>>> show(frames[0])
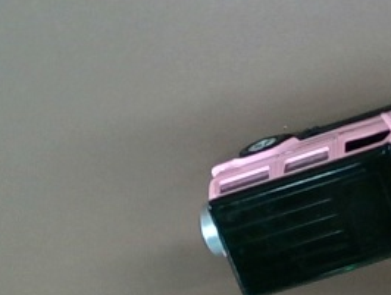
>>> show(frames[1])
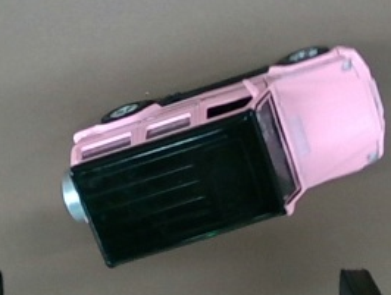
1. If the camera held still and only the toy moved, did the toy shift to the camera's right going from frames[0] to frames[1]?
no
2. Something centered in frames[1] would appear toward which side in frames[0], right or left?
right
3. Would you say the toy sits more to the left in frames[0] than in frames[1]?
no
